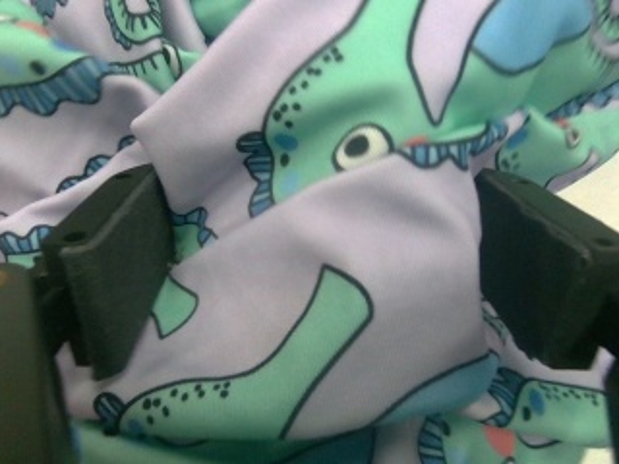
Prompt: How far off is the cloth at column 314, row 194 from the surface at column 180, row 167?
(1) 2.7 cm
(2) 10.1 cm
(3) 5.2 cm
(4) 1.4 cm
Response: (1)

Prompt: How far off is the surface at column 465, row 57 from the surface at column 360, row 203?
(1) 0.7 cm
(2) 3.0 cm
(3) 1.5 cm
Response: (2)

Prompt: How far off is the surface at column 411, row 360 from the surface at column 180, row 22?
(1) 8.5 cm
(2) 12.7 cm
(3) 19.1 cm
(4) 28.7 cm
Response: (1)

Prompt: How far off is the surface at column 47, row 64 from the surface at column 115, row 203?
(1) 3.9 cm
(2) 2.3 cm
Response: (1)

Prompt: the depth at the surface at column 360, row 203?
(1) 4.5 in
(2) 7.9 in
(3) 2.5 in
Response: (3)

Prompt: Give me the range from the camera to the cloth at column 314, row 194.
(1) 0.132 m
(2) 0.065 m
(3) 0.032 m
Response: (2)

